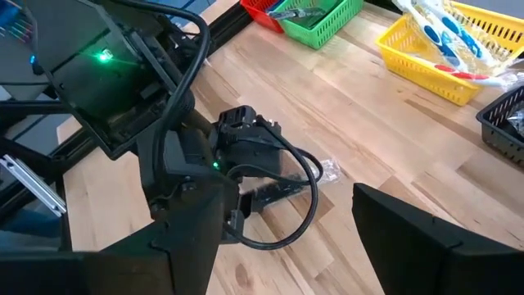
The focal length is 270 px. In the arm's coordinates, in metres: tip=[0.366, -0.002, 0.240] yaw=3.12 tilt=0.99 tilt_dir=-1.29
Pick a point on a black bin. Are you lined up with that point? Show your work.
Black bin: at (501, 138)
Where the gripper would land if it went straight down: (364, 270)
Error right in the picture ~ 0.166 m
Error up in the picture ~ 0.118 m
Picture right, in the arm's axes = (cos(yaw), sin(yaw)) = (cos(3.12), sin(3.12)) = (-1.000, 0.022)
Picture up, in the arm's axes = (-sin(yaw), cos(yaw)) = (-0.022, -1.000)
Move = error right * picture right + error up * picture up = 0.166 * (-1.000, 0.022) + 0.118 * (-0.022, -1.000) = (-0.169, -0.114) m
Goal = tip + move = (0.366, -0.002) + (-0.169, -0.114) = (0.197, -0.116) m
Length of the move = sqrt((-0.169)**2 + (-0.114)**2) = 0.204 m
Lined up (within 0.02 m)? 0.204 >= 0.02, so no
